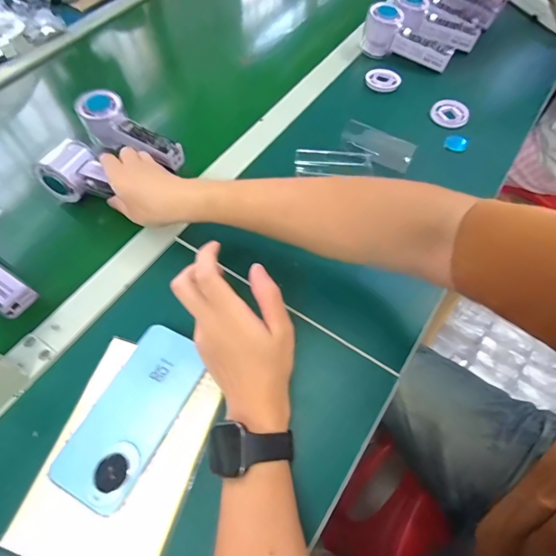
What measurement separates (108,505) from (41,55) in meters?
0.750

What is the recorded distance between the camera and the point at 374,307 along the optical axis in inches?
17.75

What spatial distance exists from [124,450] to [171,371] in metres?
0.077

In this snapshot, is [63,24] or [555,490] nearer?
[555,490]

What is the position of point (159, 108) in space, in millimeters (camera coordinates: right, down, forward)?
(-759, -1083, 2359)

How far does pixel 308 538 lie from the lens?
11.40 inches

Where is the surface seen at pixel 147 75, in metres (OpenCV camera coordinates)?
(-0.788, -1.218, 2.222)

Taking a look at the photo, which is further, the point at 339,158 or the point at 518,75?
the point at 518,75

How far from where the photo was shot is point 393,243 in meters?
0.305

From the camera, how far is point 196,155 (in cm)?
261.1

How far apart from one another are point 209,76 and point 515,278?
2.531m

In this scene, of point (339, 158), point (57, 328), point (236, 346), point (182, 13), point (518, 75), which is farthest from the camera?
point (182, 13)

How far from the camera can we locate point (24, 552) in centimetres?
29.4

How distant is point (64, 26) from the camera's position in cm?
67.2

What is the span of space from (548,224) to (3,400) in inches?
18.85

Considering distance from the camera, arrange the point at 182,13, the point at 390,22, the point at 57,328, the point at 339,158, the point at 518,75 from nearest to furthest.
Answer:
the point at 57,328 < the point at 339,158 < the point at 390,22 < the point at 518,75 < the point at 182,13

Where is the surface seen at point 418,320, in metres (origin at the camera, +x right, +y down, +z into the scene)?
(0.169, 0.051, 0.433)

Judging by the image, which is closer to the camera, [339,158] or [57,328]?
[57,328]

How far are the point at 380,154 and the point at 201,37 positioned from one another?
86.78 inches

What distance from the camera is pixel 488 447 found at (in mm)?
468

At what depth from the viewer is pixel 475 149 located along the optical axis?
2.293ft

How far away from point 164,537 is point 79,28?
84.5 centimetres

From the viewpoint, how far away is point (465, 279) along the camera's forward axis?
0.893 feet
